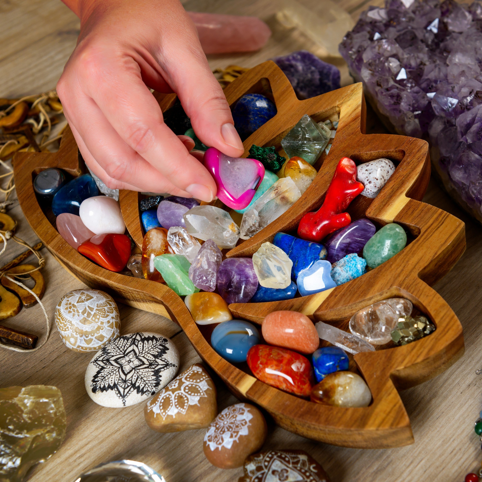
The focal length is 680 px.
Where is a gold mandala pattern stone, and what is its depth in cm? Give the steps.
Position in the image: (87, 320)
Endpoints: (55, 314), (120, 326)
Size in pixels = sqrt((120 - 55)^2 + (326 - 314)^2) = 66 px
Physical size ≈ 3.7 cm
Depth = focal length * physical size / size in pixels = 680 * 3.7 / 66 = 38.1 cm
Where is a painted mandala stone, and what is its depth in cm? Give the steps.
Position in the image: (131, 369)
Endpoints: (87, 391), (177, 348)
Size in pixels = sqrt((177 - 87)^2 + (391 - 348)^2) = 100 px
Physical size ≈ 5.4 cm
Depth = focal length * physical size / size in pixels = 680 * 5.4 / 100 = 36.7 cm
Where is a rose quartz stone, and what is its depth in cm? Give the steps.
Position in the image: (230, 33)
Endpoints: (196, 28), (269, 36)
Size in pixels = sqrt((269 - 196)^2 + (36 - 28)^2) = 73 px
Physical size ≈ 5.9 cm
Depth = focal length * physical size / size in pixels = 680 * 5.9 / 73 = 55.0 cm
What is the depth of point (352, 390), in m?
0.325
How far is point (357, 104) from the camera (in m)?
0.407
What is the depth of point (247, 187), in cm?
37.9
